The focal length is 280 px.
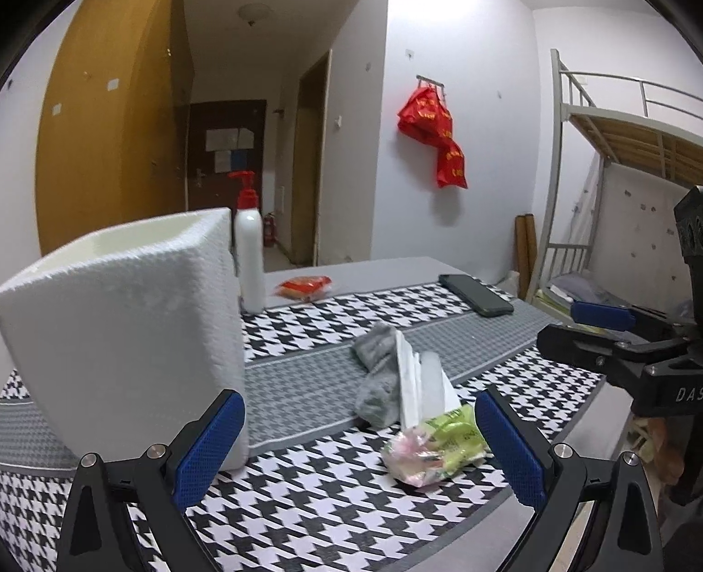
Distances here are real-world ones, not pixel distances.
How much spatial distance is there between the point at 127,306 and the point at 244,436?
4.72 inches

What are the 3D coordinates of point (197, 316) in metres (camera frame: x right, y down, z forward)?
(-0.072, 0.013, 0.118)

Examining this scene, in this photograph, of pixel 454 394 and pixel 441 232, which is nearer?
pixel 454 394

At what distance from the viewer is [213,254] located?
149 mm

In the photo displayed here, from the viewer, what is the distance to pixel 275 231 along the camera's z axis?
12.016 feet

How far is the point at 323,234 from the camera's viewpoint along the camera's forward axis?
7.039 ft

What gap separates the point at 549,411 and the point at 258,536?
0.942ft

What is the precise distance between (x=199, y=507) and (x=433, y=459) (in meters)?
0.167

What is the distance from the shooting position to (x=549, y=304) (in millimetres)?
1227

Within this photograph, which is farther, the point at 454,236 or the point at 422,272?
the point at 454,236

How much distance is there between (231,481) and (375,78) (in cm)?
168.9

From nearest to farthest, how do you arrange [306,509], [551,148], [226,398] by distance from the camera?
[226,398], [306,509], [551,148]

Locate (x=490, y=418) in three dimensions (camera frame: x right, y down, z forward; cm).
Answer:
(5.1, 4.8, 8.6)

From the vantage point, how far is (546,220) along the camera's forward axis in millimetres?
1150

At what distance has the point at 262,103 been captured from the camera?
3.092 meters

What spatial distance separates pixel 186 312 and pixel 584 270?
89.75 inches

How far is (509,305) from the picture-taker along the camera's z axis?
431 mm

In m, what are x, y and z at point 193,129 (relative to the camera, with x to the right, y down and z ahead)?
(-2.043, -2.073, 2.833)

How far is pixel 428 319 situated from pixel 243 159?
3727mm

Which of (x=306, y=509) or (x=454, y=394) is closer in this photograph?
(x=306, y=509)

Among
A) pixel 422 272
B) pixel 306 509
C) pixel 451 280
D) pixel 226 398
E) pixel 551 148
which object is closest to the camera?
pixel 226 398

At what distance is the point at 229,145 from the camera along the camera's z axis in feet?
10.314

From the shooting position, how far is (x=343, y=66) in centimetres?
152.1
